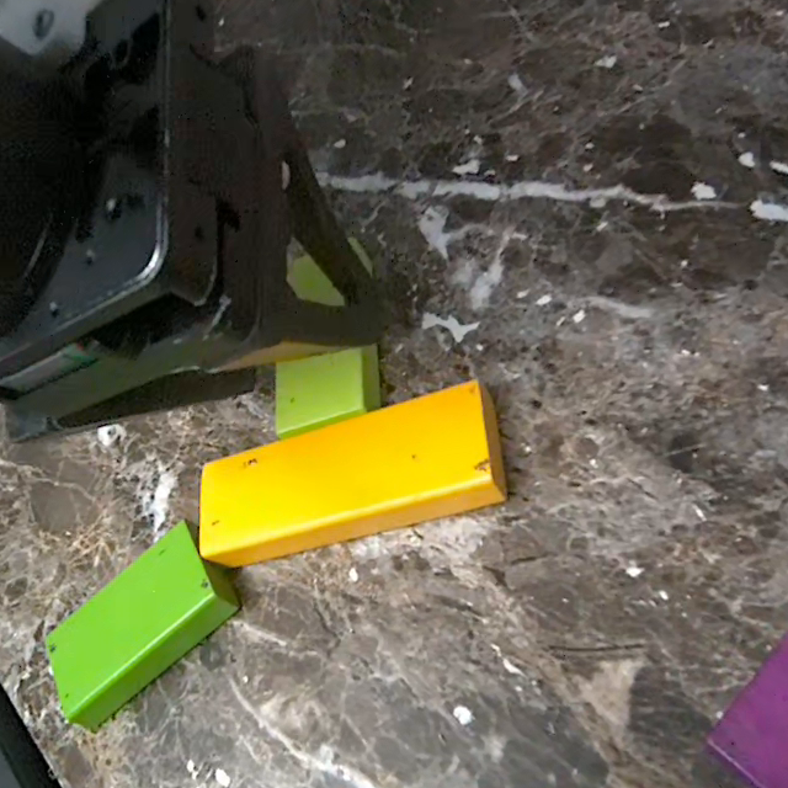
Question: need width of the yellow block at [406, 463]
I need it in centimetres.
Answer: 3.1 centimetres.

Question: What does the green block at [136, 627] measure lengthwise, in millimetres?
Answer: 61 millimetres.

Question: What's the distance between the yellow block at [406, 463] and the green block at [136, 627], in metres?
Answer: 0.094 metres.

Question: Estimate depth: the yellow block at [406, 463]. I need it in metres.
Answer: 0.225 metres.

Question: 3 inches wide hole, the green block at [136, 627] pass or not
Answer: Yes.

